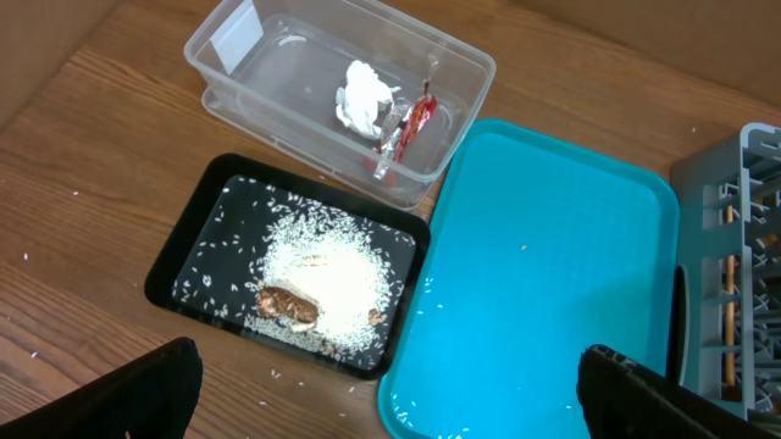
Relative to the camera, the teal tray at (546, 281) sits at a depth of 47.9 cm.
Along where the gripper points, the separation between its tips and the black tray at (237, 181) is 38.2 cm.
Relative to the end effector, the black tray at (237, 181) falls on the left.
Lining my fingers up with the teal tray at (546, 281) takes a sideways move of 18.7 cm right.
